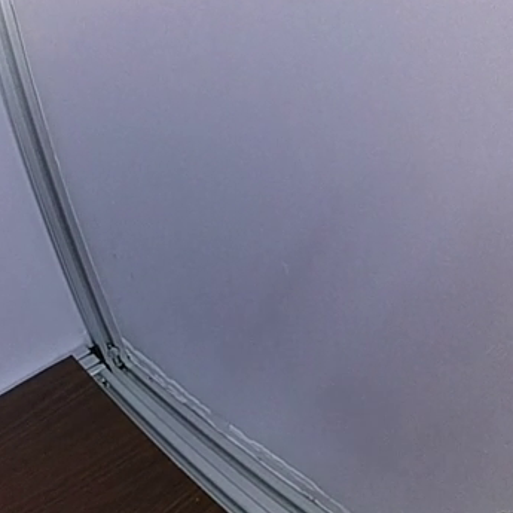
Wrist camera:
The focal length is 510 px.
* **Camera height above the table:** 27.0 cm
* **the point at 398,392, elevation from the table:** 10.4 cm
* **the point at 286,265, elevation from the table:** 15.7 cm
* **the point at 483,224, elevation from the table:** 19.8 cm
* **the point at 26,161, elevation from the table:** 21.6 cm
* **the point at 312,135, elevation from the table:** 22.7 cm
